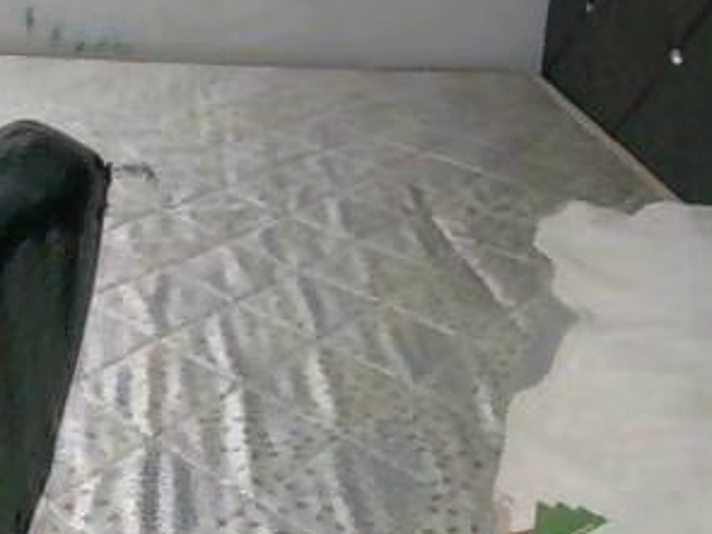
the spot at (348, 472) depth value - 72.4 cm.
the spot at (336, 341) depth estimate - 86.6 cm.
the spot at (348, 472) to the spot at (194, 291) dist - 26.5 cm.
estimated depth of the spot at (194, 291) - 90.9 cm.
depth to the spot at (433, 184) - 117.2 cm.
